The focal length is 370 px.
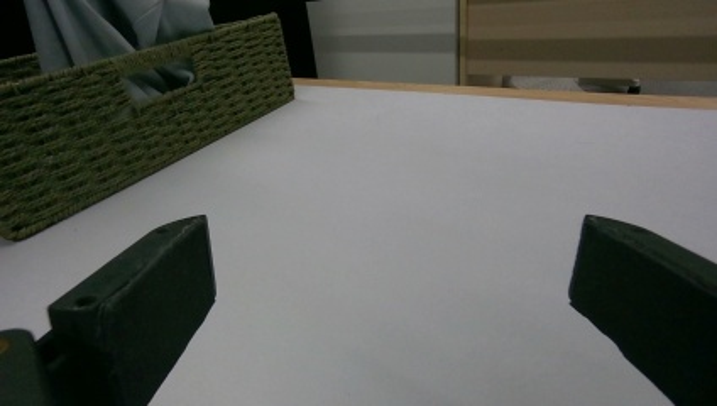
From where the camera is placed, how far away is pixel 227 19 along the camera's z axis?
59.43 inches

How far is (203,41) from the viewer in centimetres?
42.1

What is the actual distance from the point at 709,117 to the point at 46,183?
0.608 m

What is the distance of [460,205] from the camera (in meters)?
0.276

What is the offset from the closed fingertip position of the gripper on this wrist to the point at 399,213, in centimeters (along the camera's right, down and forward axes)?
(2.3, 0.2, 16.7)

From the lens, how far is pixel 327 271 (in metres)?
0.237

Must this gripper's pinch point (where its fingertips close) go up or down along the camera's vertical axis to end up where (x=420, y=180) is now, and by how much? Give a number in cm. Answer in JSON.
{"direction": "up", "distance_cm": 2.6}

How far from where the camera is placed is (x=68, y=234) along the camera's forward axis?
324 millimetres

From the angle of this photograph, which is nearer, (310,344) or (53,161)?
(310,344)

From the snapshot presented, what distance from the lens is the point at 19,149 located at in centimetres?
31.1

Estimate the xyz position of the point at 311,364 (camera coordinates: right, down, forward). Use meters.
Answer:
(-0.023, 0.080, 0.182)

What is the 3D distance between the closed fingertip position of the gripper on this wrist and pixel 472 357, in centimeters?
10.1

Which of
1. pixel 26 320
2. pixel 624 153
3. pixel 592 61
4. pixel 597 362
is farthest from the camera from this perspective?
pixel 592 61

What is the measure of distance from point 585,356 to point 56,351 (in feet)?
0.630

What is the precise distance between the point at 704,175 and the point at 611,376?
202 mm

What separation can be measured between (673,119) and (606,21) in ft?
3.661

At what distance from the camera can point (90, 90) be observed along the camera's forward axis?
34.1 centimetres

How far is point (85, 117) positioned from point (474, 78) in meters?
1.503

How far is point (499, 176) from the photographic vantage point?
30.3 centimetres

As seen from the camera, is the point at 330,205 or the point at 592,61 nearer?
the point at 330,205

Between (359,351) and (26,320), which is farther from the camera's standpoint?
(26,320)

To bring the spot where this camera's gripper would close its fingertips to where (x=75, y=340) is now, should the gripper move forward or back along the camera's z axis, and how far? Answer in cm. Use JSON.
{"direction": "back", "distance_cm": 5.5}

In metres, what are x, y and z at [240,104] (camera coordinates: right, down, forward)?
(-0.153, -0.129, 0.480)

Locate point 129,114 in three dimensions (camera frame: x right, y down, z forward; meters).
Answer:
(-0.233, -0.090, 0.372)

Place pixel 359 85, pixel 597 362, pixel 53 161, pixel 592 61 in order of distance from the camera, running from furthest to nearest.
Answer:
1. pixel 592 61
2. pixel 359 85
3. pixel 53 161
4. pixel 597 362

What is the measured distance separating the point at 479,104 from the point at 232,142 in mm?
301

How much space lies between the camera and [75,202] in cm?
35.0
